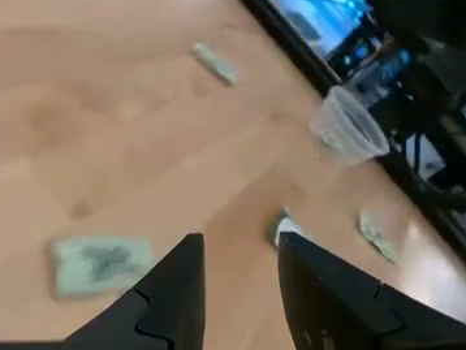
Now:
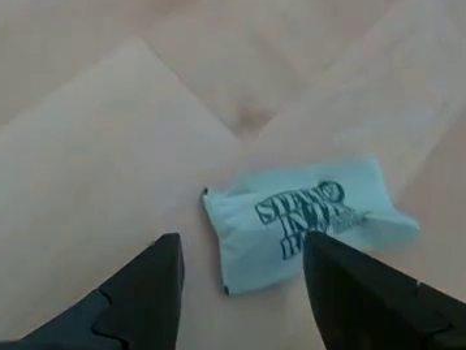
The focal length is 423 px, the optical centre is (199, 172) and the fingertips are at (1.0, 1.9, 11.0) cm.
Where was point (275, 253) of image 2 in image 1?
[85, 277]
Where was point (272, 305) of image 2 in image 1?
[81, 304]
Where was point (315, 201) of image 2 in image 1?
[111, 256]
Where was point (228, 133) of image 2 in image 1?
[65, 217]
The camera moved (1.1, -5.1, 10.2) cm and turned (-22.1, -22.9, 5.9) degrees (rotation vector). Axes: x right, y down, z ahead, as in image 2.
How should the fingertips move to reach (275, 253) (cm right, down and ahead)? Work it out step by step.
Match in image 1: (85, 277)
Lens distortion: small
With the camera's turn undone = (85, 277) rotated by (22.1, 22.9, -5.9) degrees = (262, 111)
Disparity in y = 111 - 253 = -142 px
Pixels from centre = 111 - 172 = -61 px
Depth = (focal length * move down - pixels from centre * move ahead) / disparity = (423 * (-5.1) - (-61) * 10.2) / (-142) = (-2157.3 - (-622.2)) / (-142) = -1535.1 / (-142) = 10.8 cm
Right of the camera = (x - centre x) * depth / focal length = (275 - 199) * 10.8 / 423 = 1.9 cm
Down from the camera = (y - centre y) * depth / focal length = (253 - 172) * 10.8 / 423 = 2.1 cm
From the fingertips = (right, down, depth) - fingertips = (1.9, 2.1, 10.8) - (1.0, 1.9, 11.0) = (0.9, 0.2, -0.2) cm
If I closed now, would that point be between the fingertips? yes
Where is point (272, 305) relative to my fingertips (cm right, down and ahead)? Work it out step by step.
Match in image 1: (81, 304)
Lens distortion: small
With the camera's turn undone = (81, 304) rotated by (22.1, 22.9, -5.9) degrees = (261, 136)
Disparity in y = 136 - 305 = -169 px
Pixels from centre = 136 - 172 = -36 px
Depth = (focal length * move down - pixels from centre * move ahead) / disparity = (423 * (-5.1) - (-36) * 10.2) / (-169) = (-2157.3 - (-367.2)) / (-169) = -1790.1 / (-169) = 10.6 cm
Right of the camera = (x - centre x) * depth / focal length = (272 - 199) * 10.6 / 423 = 1.8 cm
Down from the camera = (y - centre y) * depth / focal length = (305 - 172) * 10.6 / 423 = 3.3 cm
From the fingertips = (right, down, depth) - fingertips = (1.8, 3.3, 10.6) - (1.0, 1.9, 11.0) = (0.8, 1.4, -0.4) cm
If I closed now, would that point be between the fingertips? maybe
